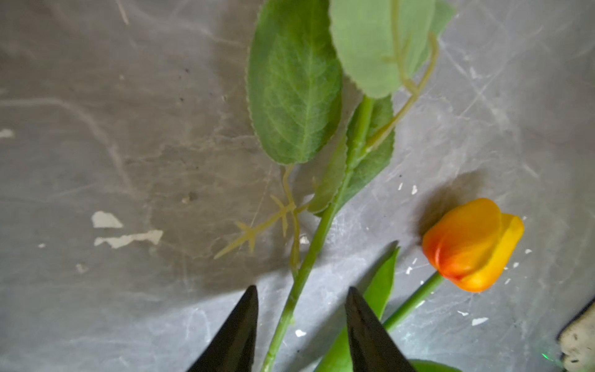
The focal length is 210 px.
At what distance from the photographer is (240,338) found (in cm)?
7.2

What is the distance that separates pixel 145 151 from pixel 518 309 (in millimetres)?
281

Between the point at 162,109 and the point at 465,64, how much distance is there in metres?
0.136

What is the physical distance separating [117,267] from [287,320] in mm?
80

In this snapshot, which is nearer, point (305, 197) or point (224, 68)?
point (224, 68)

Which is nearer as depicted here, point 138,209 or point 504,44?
point 138,209

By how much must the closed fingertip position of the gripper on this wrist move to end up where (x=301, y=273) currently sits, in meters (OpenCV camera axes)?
(0.001, -0.008, 0.006)

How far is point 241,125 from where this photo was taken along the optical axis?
3.25 inches

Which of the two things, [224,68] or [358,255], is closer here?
[224,68]

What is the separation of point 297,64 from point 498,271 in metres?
0.131

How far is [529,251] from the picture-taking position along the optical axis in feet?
0.509

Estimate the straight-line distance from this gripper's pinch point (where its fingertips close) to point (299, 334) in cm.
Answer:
4.1

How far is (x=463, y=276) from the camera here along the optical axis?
0.337ft

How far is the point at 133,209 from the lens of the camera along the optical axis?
81 mm

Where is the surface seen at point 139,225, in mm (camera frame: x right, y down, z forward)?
(-64, 17, 83)

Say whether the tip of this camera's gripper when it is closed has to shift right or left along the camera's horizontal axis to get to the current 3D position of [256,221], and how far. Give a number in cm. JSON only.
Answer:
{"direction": "left", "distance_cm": 1.9}

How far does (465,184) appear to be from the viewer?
121mm

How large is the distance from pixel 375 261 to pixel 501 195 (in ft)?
0.303

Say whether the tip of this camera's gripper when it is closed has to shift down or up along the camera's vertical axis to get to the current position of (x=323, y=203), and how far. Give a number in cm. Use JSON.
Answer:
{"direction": "up", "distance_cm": 4.2}

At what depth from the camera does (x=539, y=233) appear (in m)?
0.152

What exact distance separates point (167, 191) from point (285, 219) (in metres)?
0.050

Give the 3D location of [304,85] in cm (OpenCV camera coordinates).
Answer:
(0.2, -3.0, 6.9)

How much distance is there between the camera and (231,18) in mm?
73

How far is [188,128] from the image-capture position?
79 mm

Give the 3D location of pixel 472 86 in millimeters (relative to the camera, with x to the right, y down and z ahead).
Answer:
(88, -45, 105)
